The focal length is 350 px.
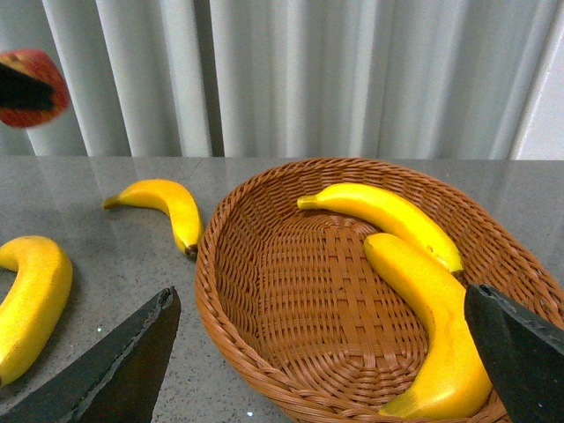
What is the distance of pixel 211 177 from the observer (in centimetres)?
56.2

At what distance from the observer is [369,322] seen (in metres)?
0.283

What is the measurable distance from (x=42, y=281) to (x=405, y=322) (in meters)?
0.301

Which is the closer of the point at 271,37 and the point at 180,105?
the point at 271,37

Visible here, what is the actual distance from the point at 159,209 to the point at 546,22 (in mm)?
638

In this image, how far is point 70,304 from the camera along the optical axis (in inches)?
12.43

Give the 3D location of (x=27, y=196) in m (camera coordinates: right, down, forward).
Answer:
(-0.372, -0.029, 0.506)

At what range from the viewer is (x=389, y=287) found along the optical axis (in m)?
0.317

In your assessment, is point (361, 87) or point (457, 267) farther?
point (361, 87)

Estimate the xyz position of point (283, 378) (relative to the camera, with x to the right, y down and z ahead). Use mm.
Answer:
(0, 82, 176)

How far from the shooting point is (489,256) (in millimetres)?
299

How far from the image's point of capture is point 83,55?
57.7 centimetres

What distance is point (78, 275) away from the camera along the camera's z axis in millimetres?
351

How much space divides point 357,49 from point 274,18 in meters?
0.143

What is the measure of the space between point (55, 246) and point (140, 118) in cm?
35.7

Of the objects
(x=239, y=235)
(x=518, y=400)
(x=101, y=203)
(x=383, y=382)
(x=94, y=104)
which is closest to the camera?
(x=518, y=400)

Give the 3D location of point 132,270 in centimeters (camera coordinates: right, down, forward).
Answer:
(-15.3, 5.6, 35.7)

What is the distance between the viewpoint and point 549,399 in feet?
0.239

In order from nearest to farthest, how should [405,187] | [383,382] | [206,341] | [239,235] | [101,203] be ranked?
[383,382] → [206,341] → [239,235] → [405,187] → [101,203]

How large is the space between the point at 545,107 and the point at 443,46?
7.87 inches

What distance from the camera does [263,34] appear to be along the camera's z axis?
0.573m

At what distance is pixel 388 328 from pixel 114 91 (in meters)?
0.608
